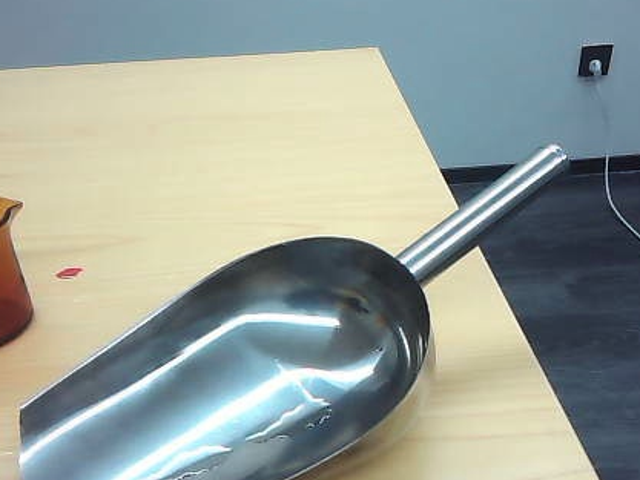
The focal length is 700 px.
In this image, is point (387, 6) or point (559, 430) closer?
point (559, 430)

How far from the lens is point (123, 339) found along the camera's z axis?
31.1 centimetres

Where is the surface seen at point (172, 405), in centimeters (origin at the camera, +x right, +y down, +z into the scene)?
(-6.1, 6.9, 29.1)

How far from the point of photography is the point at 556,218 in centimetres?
188.2

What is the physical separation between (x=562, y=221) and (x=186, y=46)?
107.2cm

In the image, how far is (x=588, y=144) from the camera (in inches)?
79.89

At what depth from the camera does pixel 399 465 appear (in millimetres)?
278

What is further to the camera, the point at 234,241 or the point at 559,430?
the point at 234,241

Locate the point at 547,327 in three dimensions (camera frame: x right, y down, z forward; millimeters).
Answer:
(494, 190, 1493)

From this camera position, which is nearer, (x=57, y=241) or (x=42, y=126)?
(x=57, y=241)

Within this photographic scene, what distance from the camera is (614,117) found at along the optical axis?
6.529 feet

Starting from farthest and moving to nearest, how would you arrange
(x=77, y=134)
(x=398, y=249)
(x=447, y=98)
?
(x=447, y=98)
(x=77, y=134)
(x=398, y=249)

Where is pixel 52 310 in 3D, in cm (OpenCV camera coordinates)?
(-14.2, 3.8, 37.9)

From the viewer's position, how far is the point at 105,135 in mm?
586

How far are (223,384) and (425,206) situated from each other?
0.695ft

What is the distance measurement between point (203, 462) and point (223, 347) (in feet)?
0.181

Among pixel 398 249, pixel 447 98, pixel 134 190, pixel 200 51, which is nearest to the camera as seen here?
pixel 398 249

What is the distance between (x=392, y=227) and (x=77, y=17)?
1440mm

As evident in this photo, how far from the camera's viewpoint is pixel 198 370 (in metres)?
0.303

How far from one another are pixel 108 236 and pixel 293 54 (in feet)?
1.245

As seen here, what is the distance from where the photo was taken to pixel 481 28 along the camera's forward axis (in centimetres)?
180.5

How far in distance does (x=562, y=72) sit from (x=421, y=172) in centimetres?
157.4

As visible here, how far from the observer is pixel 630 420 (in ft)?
4.122
